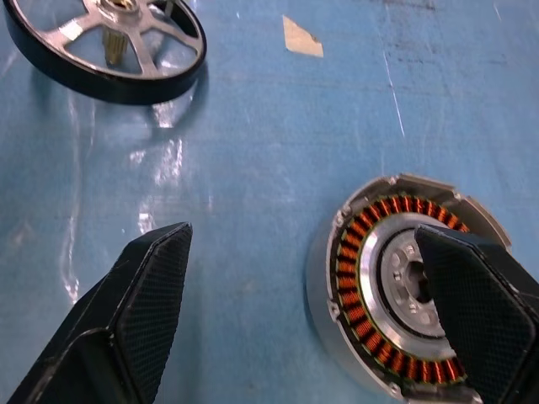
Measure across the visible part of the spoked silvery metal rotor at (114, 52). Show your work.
Physical size ≈ 7.5 cm
Endpoints: (22, 52), (205, 52)
Apparent size = 205 - 22 = 183 px
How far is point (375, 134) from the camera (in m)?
0.198
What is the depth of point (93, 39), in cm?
16.0
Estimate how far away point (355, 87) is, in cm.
20.7
